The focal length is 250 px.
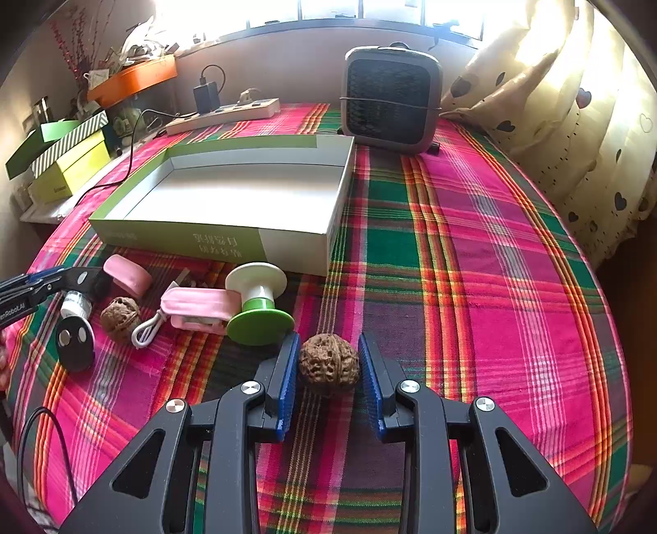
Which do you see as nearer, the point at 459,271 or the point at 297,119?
the point at 459,271

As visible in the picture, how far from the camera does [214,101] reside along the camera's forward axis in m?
0.40

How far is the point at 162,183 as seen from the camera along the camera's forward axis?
0.827 feet

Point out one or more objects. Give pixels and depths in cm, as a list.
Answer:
- brown walnut (328, 364): 10.1 cm
- pink clip (127, 275): 13.6 cm
- open green-and-white box (221, 242): 14.9 cm
- green-and-white spool (256, 304): 11.8 cm
- small black-grilled heater (391, 100): 22.6 cm

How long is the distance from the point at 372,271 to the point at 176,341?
13.0cm

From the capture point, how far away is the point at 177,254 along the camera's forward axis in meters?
0.17

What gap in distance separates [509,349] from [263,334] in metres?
0.14

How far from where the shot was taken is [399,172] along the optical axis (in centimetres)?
24.5

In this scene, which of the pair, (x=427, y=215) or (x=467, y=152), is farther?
(x=467, y=152)

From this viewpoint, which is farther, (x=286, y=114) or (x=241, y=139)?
(x=286, y=114)

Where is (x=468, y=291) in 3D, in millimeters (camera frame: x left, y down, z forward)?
(-94, 11, 148)

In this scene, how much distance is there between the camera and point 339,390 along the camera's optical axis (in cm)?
10.1

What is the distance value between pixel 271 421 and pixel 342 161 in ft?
0.78

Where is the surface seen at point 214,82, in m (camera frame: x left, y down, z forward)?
(0.238, -0.409, 0.380)

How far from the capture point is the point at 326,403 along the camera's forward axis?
110 mm

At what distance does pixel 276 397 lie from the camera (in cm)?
7.1

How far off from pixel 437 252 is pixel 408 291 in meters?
0.04

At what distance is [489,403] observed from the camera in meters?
0.06
